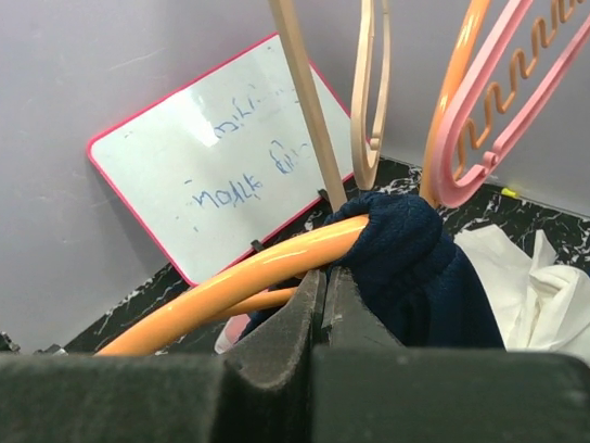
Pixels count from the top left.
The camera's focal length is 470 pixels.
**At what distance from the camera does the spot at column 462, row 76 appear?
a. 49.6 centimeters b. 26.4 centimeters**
b

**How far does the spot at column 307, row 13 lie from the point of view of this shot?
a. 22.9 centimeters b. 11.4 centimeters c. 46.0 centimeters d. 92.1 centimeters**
d

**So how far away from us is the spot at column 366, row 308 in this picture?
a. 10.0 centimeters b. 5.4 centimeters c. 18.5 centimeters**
a

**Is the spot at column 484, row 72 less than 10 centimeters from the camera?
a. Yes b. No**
b

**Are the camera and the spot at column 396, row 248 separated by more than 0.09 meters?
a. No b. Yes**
b

